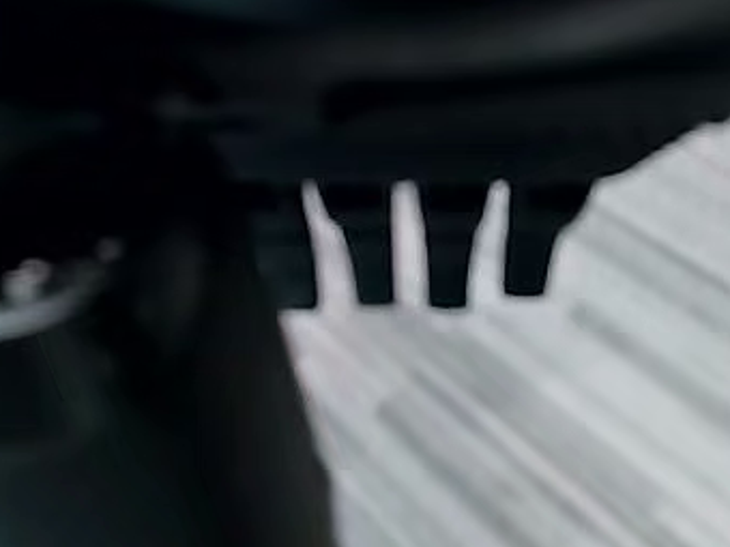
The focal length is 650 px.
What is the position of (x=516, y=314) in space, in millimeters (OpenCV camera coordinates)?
(150, 40, 626)

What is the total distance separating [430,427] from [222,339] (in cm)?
54.9

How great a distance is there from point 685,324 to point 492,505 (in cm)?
24.2

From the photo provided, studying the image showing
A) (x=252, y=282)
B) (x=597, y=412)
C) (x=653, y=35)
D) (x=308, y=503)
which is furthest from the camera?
(x=597, y=412)

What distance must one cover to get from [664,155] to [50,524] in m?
0.676

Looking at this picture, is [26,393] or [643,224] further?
[643,224]

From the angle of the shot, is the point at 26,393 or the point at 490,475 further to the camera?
the point at 490,475

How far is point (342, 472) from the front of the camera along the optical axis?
61.6cm

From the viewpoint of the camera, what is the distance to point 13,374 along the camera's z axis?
7.1cm

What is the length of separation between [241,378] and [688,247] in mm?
604

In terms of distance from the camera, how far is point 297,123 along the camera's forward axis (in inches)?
2.69

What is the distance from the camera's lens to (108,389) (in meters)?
0.074

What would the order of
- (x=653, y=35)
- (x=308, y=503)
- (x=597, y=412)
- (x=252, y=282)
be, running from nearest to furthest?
1. (x=653, y=35)
2. (x=252, y=282)
3. (x=308, y=503)
4. (x=597, y=412)

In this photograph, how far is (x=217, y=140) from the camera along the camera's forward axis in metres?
0.071

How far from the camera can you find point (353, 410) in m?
0.641

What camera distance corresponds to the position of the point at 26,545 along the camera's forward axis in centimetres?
8.3

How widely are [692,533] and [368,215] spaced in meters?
0.510

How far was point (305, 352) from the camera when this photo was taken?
68.8cm

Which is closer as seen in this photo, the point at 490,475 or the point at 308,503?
the point at 308,503

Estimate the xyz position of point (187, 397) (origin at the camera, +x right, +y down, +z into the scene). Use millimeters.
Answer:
(-21, 15, 80)

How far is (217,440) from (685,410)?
0.545m

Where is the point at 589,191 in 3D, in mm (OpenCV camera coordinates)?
(39, -14, 110)

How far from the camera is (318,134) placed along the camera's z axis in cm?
7.0
